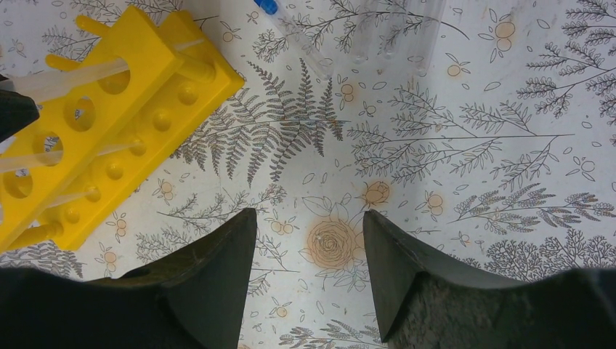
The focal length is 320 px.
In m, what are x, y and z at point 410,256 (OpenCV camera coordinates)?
(0.028, 0.022, 0.088)

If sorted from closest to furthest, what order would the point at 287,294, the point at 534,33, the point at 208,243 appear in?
the point at 208,243 < the point at 534,33 < the point at 287,294

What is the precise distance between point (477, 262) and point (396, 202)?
0.253 feet

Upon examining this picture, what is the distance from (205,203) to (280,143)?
0.283 ft

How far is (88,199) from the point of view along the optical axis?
0.914ft

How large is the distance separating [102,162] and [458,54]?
11.86 inches

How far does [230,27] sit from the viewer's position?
0.252 m

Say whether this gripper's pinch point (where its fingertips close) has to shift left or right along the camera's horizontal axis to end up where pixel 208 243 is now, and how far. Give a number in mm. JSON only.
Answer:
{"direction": "left", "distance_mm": 31}

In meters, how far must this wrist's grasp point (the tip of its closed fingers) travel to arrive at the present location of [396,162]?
0.119

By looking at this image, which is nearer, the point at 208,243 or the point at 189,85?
the point at 208,243

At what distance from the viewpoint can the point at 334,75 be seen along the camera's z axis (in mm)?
243

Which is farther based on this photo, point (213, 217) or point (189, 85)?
point (213, 217)

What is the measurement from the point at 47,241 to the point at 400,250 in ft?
1.190

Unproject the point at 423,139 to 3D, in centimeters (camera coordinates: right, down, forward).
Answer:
(8.5, -2.9, 23.8)

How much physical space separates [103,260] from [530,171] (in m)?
0.378

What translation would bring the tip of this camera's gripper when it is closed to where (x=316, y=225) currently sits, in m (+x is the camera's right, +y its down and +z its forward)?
(0.005, 0.021, 0.111)

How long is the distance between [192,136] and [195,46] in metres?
0.073

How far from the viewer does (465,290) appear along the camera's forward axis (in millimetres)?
52

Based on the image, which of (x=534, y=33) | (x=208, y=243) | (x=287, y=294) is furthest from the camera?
(x=287, y=294)

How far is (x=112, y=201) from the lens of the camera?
277 mm

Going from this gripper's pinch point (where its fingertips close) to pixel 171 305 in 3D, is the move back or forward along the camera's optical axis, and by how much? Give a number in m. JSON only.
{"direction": "back", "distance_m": 0.089}

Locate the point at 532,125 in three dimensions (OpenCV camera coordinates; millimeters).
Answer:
(159, -38, 224)

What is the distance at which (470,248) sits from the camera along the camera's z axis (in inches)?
9.51

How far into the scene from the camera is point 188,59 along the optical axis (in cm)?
19.1

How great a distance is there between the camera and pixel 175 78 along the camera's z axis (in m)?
0.249

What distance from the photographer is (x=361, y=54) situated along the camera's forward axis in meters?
0.233

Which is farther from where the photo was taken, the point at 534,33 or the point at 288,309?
the point at 288,309
